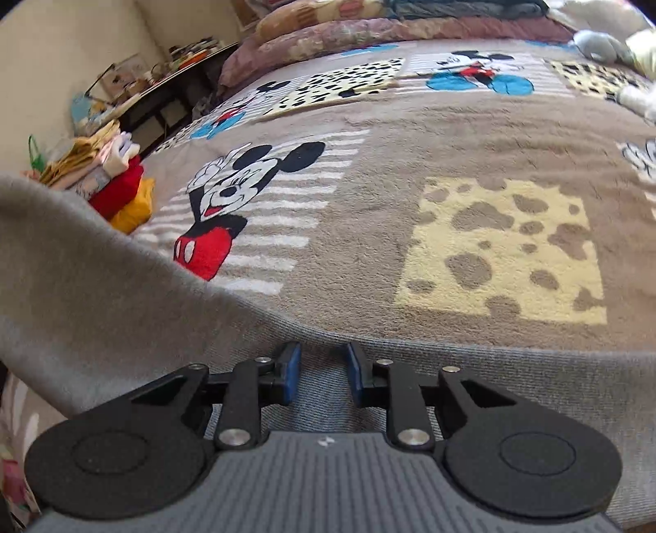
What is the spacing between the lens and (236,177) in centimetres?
37.9

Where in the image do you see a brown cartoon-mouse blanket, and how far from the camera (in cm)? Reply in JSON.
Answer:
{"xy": [410, 144], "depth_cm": 29.3}

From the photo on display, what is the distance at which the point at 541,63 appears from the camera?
0.394 m

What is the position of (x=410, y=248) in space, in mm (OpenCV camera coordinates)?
(60, -20, 206)

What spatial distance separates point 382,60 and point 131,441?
2.808ft

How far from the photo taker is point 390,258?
0.206 metres

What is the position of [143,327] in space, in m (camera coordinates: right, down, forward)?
(-0.086, 0.024, 0.126)

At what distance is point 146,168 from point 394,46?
80.4cm

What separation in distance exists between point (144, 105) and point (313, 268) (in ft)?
6.581

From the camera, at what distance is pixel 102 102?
116.3cm

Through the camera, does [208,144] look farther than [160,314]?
Yes

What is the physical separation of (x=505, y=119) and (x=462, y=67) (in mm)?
288

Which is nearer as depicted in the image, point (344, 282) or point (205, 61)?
point (344, 282)

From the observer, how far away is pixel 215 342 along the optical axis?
5.50 inches

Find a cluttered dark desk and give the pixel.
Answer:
(164,86)

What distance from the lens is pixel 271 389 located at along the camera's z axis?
87 mm

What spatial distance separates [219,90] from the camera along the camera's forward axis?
1210mm

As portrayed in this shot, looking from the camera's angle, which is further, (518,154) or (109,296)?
(518,154)

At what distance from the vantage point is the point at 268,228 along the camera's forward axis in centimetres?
27.1
